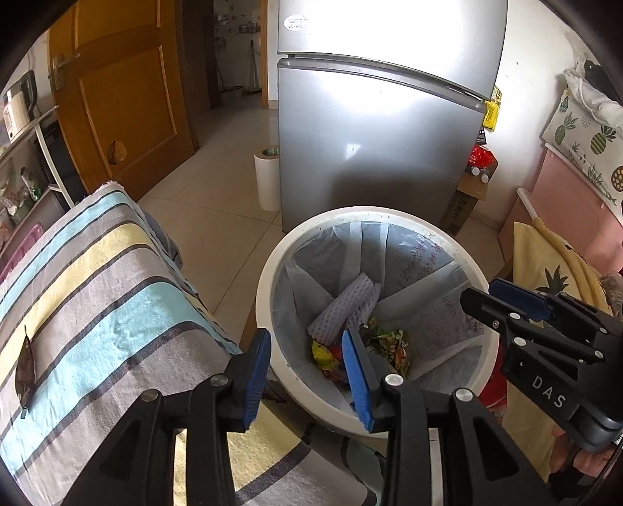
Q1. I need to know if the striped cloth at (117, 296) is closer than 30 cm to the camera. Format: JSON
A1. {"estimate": true}

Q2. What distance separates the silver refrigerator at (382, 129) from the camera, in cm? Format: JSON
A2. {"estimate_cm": 44.3}

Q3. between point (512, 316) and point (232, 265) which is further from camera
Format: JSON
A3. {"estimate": "point (232, 265)"}

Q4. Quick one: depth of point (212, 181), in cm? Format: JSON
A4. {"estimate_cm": 112.4}

